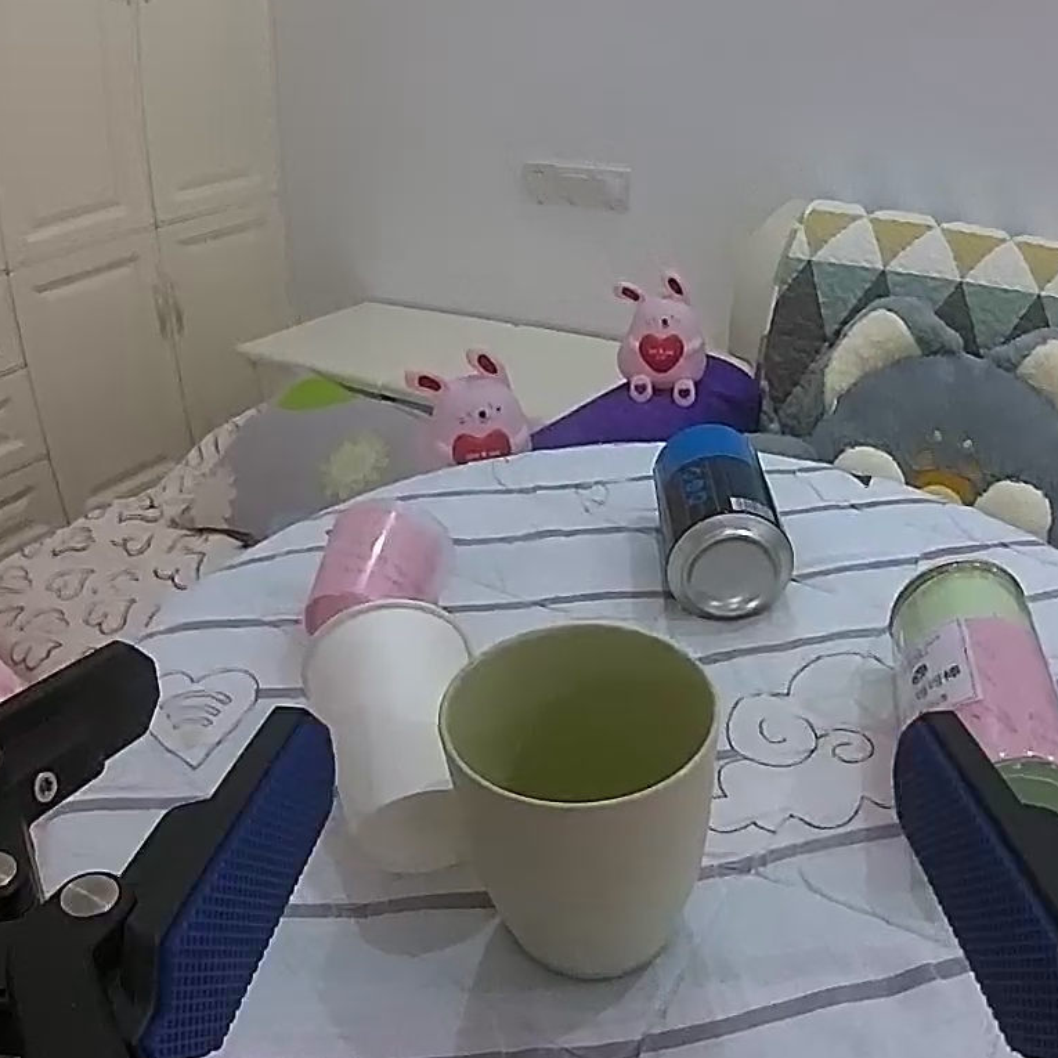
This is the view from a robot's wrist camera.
The estimated depth of the white cup seen at 383,665 from the camera is 30.6 cm.
A gripper closing on the blue can needs an opening of about 6.0 cm.
From the viewpoint of this photo, the pink cup seen at 383,546 is 39.9 cm away.
